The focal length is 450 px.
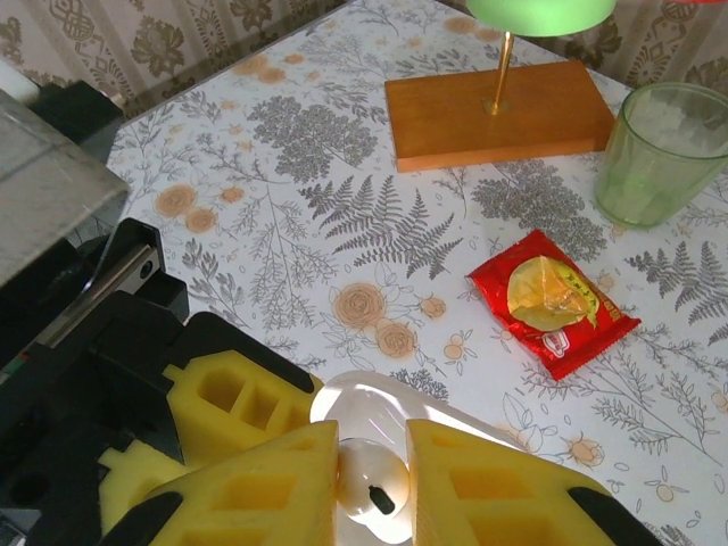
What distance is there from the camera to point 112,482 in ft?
0.293

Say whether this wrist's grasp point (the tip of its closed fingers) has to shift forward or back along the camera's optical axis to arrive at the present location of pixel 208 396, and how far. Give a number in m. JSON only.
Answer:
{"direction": "forward", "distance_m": 0.019}

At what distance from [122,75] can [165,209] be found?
0.787 ft

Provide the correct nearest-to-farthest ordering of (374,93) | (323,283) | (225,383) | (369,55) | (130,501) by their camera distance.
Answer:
(130,501) → (225,383) → (323,283) → (374,93) → (369,55)

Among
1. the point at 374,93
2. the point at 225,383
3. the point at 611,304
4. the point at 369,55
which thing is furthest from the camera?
the point at 369,55

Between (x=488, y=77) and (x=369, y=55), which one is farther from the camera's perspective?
(x=369, y=55)

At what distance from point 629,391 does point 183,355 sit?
301 mm

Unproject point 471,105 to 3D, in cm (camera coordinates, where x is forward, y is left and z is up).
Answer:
(44.5, -10.5, 16.8)

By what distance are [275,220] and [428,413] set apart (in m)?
0.328

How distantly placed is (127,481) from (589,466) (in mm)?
278

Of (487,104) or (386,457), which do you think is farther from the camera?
(487,104)

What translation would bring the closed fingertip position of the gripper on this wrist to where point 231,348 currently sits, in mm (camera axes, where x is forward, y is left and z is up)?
(25, 37, 15)

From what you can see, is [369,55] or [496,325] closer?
[496,325]

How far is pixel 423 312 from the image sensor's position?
1.130 ft

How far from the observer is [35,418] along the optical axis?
0.093 meters

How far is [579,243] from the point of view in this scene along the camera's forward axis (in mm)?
367

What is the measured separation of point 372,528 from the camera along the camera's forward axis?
0.318ft

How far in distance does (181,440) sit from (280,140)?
39.4cm

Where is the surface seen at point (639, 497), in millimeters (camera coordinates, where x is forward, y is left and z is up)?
(267, -166, -137)

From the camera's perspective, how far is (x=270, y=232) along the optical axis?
0.398m

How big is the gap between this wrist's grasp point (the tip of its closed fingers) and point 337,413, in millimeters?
16

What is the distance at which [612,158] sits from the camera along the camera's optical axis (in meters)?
0.338

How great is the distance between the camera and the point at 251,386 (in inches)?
4.58

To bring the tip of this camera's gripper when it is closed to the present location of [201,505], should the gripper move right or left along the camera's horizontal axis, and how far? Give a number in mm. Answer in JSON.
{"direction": "left", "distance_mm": 24}

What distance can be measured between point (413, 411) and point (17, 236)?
0.082 meters

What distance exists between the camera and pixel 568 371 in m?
0.294

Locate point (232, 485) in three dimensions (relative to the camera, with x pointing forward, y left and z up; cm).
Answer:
(6.8, 2.1, -3.3)
